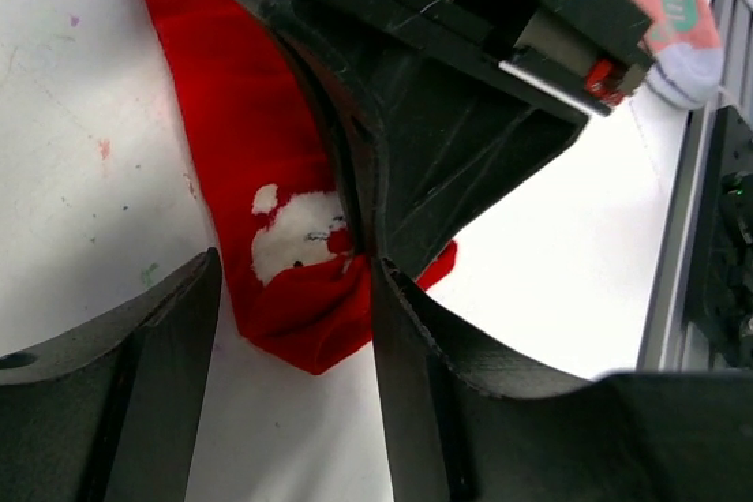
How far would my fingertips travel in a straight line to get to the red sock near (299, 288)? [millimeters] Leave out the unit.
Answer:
13
